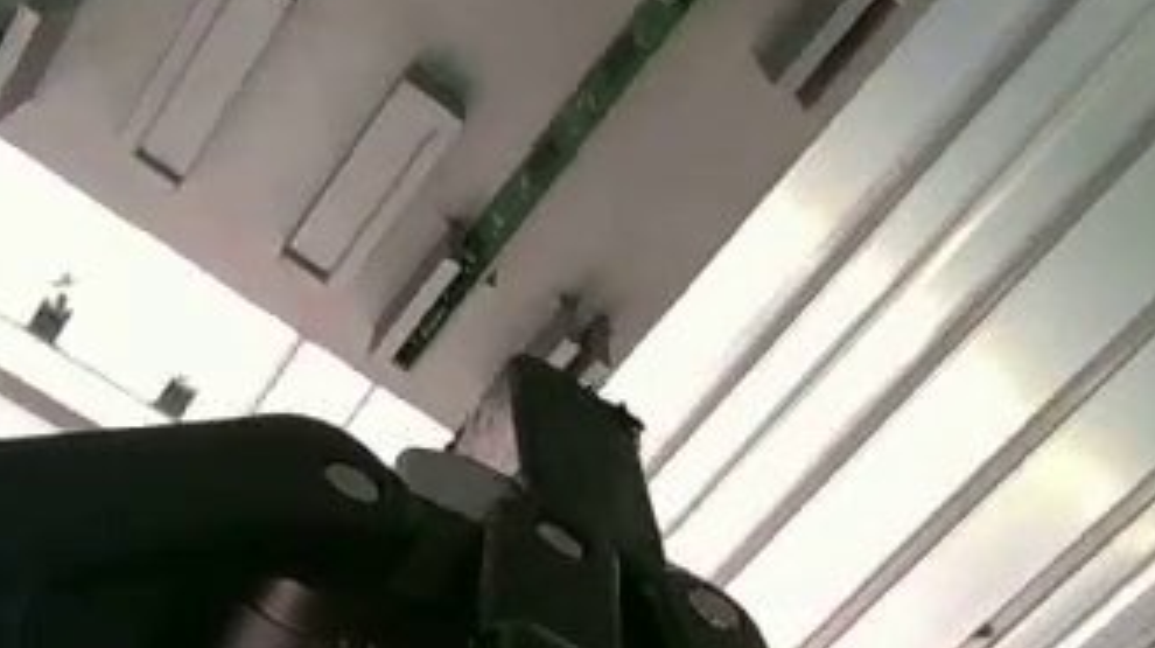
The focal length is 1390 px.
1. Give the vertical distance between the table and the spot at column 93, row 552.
around 26.9 cm
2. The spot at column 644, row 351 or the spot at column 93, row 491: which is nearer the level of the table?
the spot at column 644, row 351
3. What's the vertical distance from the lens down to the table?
around 34.7 cm
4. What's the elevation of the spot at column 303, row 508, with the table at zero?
around 25.5 cm
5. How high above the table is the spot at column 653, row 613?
around 24.4 cm
